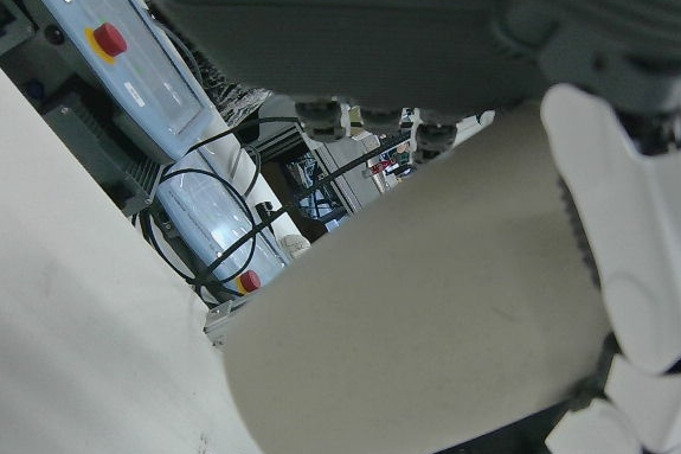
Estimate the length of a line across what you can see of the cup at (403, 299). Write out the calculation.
True size ~ 5.4 cm
Endpoints: (365, 209), (463, 441)
Size in the image = sqrt((463 - 365)**2 + (441 - 209)**2) = 252 px
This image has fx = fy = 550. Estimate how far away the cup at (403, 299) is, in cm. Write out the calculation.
Depth = focal length * true size / size in the image = 550 * 5.4 / 252 = 11.8 cm
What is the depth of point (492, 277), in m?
0.106
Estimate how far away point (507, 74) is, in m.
0.086
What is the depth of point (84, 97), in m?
0.527
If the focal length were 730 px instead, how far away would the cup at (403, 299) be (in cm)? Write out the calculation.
Depth = focal length * true size / size in the image = 730 * 5.4 / 252 = 15.6 cm
